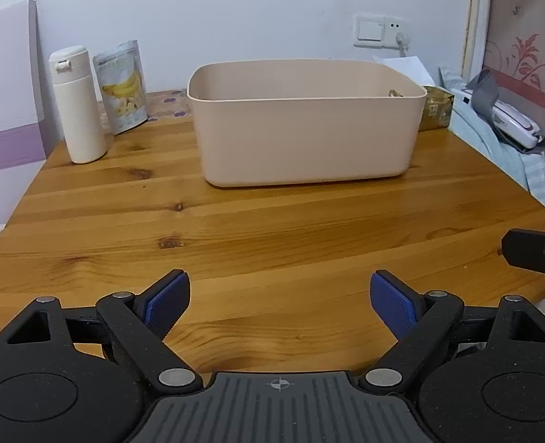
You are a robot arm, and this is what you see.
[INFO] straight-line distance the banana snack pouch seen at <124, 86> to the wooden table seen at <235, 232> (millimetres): 382
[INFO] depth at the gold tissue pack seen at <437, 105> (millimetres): 544
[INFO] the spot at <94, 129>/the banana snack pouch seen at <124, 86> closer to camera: spot at <94, 129>
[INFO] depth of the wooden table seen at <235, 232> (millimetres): 364
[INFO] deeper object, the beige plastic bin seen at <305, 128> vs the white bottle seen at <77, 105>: white bottle
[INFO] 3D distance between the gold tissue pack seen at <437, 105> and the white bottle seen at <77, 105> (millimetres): 588
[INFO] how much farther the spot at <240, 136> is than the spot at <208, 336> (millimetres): 108
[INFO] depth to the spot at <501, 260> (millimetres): 312
